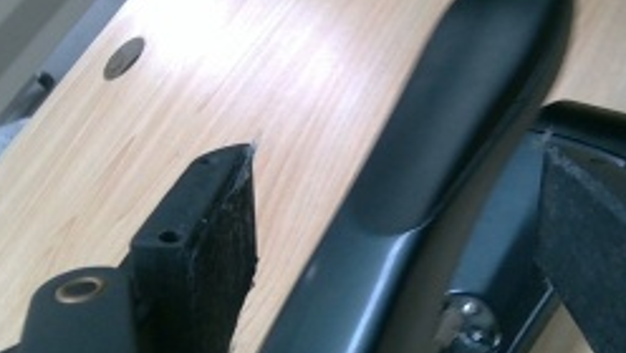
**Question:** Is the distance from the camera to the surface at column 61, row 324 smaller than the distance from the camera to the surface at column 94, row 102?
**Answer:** Yes

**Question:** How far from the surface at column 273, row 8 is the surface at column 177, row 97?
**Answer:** They're about 99 millimeters apart.

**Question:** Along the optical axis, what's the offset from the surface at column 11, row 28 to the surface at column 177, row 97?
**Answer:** I'd say -981 millimeters.

